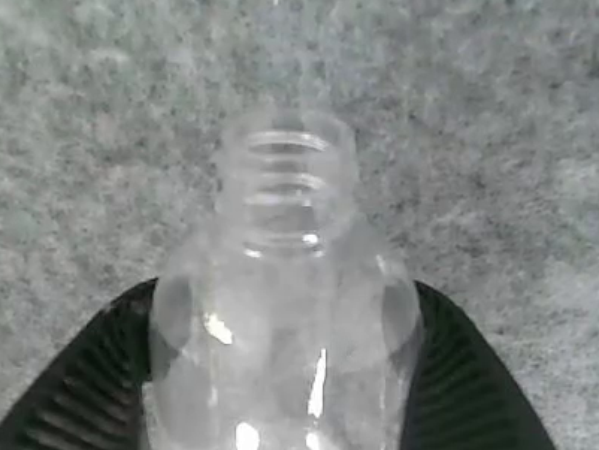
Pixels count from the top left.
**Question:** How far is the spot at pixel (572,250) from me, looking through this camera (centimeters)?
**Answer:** 12.7 centimeters

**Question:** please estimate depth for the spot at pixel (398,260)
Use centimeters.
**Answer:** 13.0 centimeters

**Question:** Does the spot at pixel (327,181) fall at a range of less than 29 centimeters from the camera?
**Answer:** Yes

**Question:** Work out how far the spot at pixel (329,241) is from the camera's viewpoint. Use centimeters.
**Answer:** 11.9 centimeters

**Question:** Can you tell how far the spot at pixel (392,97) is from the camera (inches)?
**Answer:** 4.5 inches

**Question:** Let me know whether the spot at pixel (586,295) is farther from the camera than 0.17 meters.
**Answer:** No

